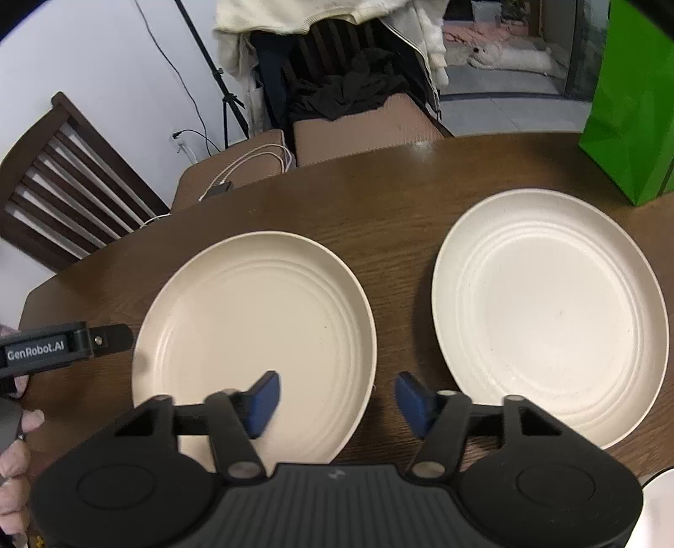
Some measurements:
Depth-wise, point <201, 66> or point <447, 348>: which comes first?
Point <447, 348>.
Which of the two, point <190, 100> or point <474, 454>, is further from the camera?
Point <190, 100>.
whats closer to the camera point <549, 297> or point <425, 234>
Point <549, 297>.
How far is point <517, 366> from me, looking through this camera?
0.177 m.
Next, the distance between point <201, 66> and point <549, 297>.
1.392 m.
